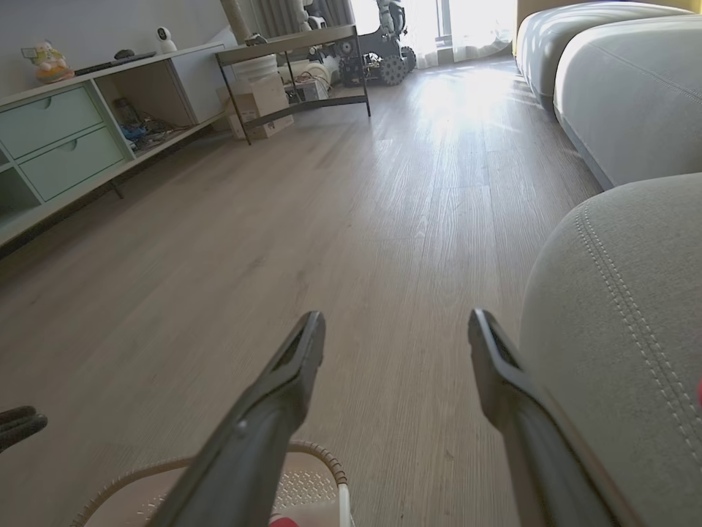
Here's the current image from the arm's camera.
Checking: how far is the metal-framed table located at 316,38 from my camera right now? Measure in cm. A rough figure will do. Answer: 190 cm
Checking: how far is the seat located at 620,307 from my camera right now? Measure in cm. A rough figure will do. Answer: 22 cm
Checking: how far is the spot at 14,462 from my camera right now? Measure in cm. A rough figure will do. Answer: 68 cm
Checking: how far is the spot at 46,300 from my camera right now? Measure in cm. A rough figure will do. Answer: 116 cm
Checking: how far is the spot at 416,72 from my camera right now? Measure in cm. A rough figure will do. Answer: 308 cm
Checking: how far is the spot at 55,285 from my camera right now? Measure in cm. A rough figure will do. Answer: 123 cm
